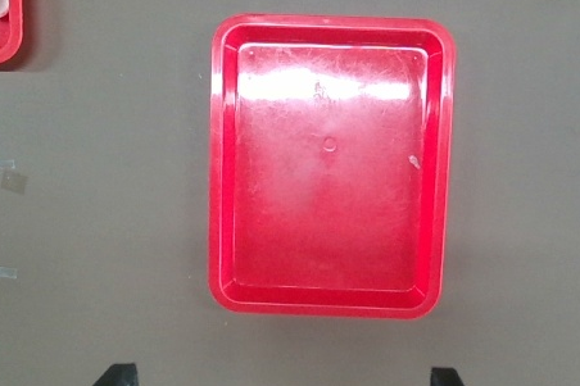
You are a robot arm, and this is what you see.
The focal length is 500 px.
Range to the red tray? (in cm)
57.6 cm
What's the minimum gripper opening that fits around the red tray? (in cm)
26.3 cm
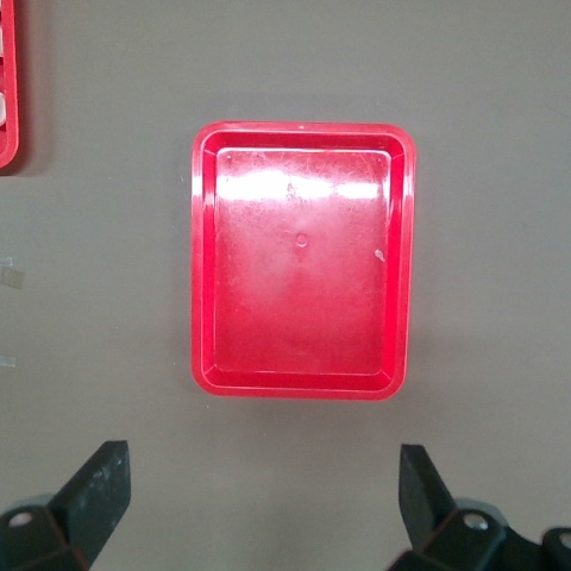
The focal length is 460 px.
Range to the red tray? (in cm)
58.3 cm
